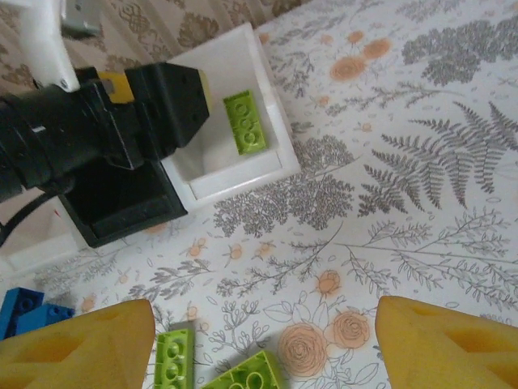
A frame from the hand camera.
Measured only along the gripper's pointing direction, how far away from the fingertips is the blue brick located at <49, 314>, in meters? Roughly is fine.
~0.17 m.
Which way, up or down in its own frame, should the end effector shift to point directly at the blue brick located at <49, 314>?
Down.
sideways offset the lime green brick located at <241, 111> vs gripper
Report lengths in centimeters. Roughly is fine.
2 cm left.
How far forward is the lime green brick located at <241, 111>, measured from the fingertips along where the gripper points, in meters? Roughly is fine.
~0.28 m.
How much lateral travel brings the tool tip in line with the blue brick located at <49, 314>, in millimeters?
215 mm left.
